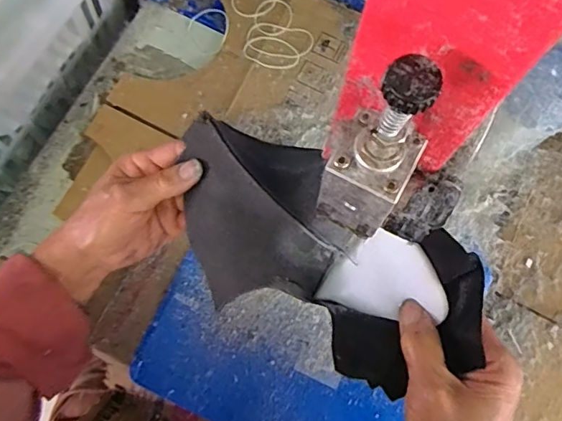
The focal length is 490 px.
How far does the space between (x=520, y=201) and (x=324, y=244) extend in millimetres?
308

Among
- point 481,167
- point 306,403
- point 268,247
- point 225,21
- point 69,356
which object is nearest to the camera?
point 268,247

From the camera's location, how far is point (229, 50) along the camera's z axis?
0.586m

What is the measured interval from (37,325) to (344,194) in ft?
0.894

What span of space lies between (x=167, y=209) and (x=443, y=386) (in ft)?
0.822

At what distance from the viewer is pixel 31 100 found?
563 millimetres

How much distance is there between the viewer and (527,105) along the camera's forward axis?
464mm

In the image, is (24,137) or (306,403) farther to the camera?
(24,137)

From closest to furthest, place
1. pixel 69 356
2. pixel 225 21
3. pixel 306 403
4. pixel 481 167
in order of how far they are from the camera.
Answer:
pixel 69 356, pixel 306 403, pixel 481 167, pixel 225 21

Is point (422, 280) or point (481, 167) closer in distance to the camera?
point (422, 280)

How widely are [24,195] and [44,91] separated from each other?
127mm

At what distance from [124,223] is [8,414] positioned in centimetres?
16.5

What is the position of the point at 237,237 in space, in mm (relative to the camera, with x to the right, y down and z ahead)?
(-32, 20, 361)

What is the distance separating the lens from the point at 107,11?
0.616m

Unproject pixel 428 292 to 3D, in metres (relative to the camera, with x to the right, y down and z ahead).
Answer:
(0.098, 0.054, 0.322)

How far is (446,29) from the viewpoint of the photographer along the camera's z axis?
0.157 metres

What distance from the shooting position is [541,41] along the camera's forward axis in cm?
14.4

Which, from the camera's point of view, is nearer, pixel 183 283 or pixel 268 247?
pixel 268 247

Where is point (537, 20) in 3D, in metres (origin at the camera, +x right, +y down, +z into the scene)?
(0.072, -0.053, 0.137)

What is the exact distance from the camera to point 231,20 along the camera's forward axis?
59.7 centimetres

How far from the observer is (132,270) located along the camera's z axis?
0.510m

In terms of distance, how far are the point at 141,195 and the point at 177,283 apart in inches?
6.08

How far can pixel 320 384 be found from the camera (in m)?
0.482
